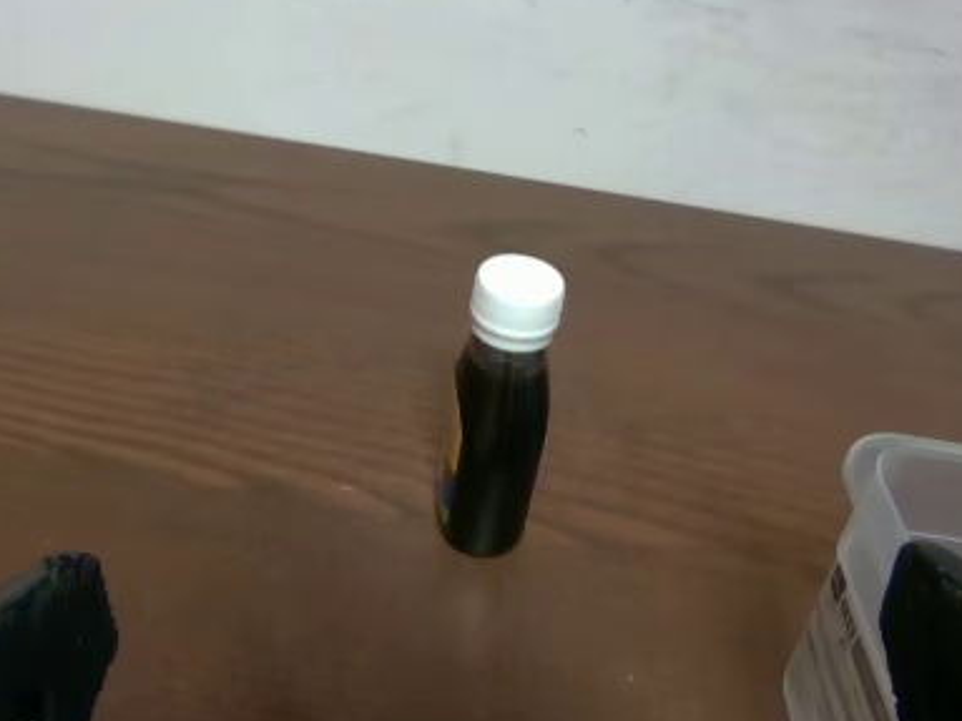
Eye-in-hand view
How wide is the white cap, for grasping purposes (cm)? About 2.8 centimetres
the dark bottle how wide
(in cm) About 3.1 centimetres
camera to the white cap distance pls
(in cm) About 26.2 centimetres
